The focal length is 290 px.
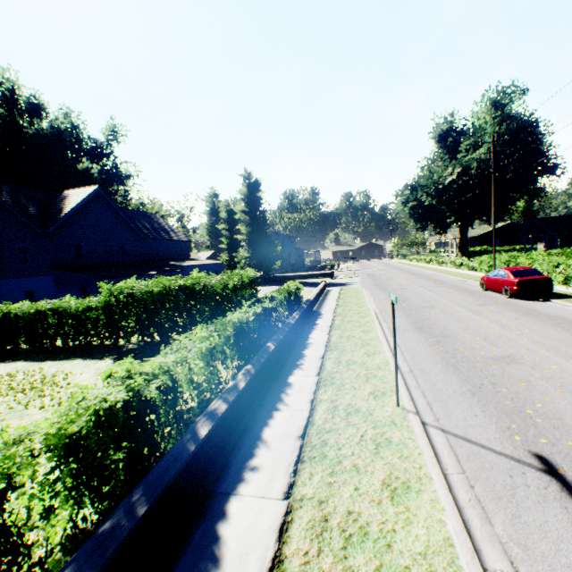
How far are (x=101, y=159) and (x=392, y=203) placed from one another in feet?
160

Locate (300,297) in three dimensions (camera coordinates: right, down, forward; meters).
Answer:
(0.88, 0.67, 17.16)

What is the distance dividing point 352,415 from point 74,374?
377 inches

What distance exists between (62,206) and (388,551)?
3089cm

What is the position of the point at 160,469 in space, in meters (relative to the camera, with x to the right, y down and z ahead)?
(-1.59, 2.32, 3.61)

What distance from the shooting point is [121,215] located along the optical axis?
1136 inches

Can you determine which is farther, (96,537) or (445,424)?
(445,424)

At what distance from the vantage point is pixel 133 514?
3031 mm

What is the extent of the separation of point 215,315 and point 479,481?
31.8 feet

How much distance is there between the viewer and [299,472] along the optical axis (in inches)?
172

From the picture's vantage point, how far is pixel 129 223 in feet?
97.7

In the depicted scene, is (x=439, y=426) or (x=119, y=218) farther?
(x=119, y=218)

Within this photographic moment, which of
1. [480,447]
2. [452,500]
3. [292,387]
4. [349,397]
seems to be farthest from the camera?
[292,387]

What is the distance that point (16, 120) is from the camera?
119 ft

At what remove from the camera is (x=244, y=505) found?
3.87 meters

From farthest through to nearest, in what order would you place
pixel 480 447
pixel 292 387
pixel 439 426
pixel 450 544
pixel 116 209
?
pixel 116 209, pixel 292 387, pixel 439 426, pixel 480 447, pixel 450 544

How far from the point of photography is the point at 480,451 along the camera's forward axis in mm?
4629

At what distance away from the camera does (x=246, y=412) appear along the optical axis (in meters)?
6.12

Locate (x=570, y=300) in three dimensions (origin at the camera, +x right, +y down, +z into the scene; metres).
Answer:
(13.95, 0.72, 14.02)

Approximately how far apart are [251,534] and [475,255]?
65845 millimetres

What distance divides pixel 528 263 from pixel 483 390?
70.5 feet

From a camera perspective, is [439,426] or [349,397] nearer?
[439,426]

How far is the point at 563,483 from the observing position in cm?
390
